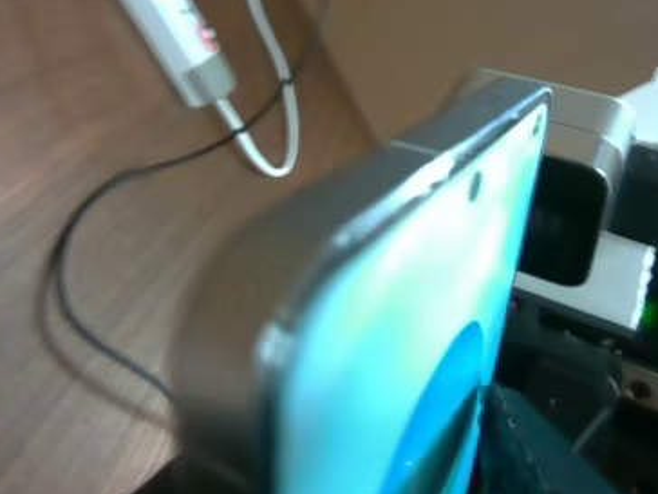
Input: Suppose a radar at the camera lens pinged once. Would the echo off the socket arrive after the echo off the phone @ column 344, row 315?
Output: yes
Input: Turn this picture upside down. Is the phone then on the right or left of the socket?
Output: left
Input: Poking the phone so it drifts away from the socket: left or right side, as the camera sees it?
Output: left
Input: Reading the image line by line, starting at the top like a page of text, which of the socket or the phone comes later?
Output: the phone
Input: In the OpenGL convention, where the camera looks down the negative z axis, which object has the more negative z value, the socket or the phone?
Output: the socket
